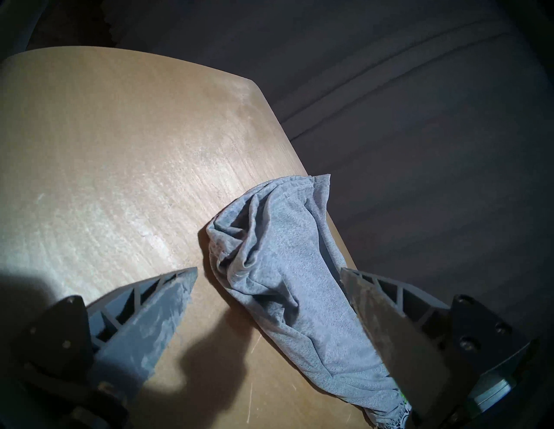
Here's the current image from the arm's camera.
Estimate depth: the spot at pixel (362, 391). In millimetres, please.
196 millimetres.
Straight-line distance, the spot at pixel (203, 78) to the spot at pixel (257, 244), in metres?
0.197 metres.
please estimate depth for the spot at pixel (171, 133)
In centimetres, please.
14.8 centimetres.
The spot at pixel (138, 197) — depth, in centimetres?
11.2 centimetres.
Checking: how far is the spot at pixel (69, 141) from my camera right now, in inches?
3.4 inches.
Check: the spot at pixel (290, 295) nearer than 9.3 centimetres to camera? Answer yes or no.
No.
